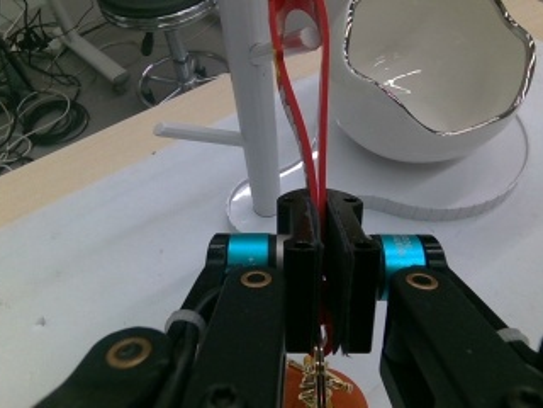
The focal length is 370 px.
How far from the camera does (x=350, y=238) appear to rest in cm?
8.5

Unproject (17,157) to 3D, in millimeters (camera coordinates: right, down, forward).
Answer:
(-837, -154, 1228)

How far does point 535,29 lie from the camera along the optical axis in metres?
0.414

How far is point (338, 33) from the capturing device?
22.9 cm

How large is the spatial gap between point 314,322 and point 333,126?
23.8cm

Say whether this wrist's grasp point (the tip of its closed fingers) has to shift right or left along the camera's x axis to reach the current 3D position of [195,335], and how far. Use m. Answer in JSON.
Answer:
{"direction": "left", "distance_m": 0.026}

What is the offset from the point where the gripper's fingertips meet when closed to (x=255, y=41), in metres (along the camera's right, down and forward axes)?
(-0.019, -0.073, 0.035)

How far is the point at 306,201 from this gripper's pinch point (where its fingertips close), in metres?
0.008

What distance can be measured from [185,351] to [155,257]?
0.674 feet

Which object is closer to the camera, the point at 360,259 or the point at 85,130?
the point at 360,259

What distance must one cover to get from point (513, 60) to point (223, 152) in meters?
0.219

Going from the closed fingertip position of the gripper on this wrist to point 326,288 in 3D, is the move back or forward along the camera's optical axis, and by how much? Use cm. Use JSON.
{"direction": "back", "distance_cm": 1.9}

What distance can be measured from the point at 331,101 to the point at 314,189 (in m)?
0.156

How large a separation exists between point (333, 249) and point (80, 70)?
1.686 meters

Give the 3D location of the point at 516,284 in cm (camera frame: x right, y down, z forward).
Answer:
(15.7, 5.2, 23.0)

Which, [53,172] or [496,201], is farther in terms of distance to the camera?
[53,172]

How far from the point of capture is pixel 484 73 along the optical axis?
0.255 metres

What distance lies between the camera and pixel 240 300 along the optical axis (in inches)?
2.58

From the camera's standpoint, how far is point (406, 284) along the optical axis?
0.069 meters

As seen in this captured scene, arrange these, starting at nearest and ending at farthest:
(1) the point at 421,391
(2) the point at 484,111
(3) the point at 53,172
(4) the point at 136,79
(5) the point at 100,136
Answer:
(1) the point at 421,391, (2) the point at 484,111, (3) the point at 53,172, (5) the point at 100,136, (4) the point at 136,79

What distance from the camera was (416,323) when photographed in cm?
6.0

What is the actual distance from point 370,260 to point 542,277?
218mm

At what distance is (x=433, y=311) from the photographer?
0.062 m

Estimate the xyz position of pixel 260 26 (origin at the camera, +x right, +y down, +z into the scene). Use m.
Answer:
(-0.004, -0.069, 0.144)

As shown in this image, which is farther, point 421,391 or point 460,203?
point 460,203

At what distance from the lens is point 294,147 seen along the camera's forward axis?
11.48 inches

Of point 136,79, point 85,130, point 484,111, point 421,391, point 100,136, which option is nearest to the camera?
point 421,391
